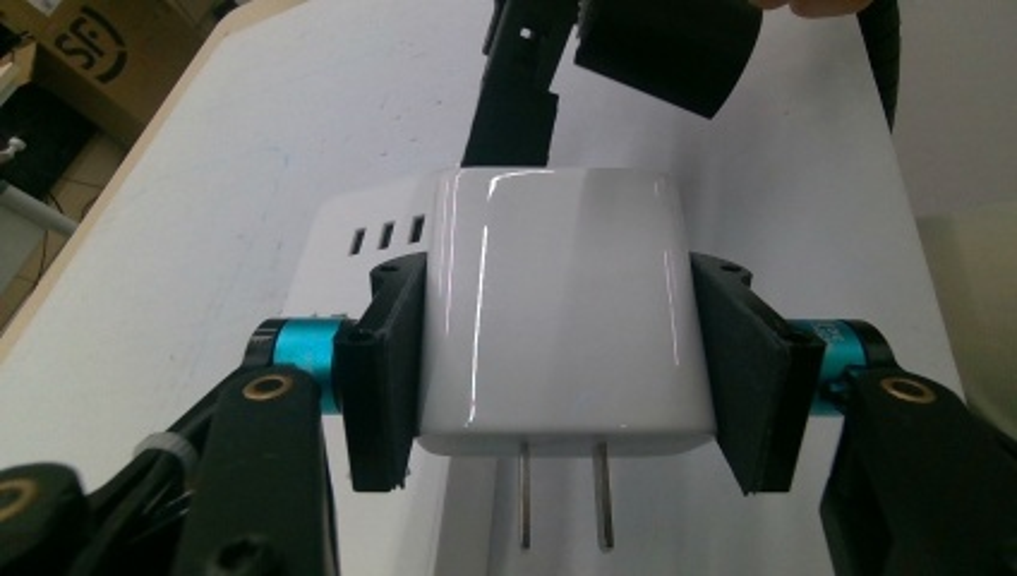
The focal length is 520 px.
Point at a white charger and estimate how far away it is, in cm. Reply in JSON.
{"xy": [557, 313], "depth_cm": 7.8}
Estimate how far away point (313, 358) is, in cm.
7.1
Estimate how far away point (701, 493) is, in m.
0.141
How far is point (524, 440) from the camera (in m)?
0.074
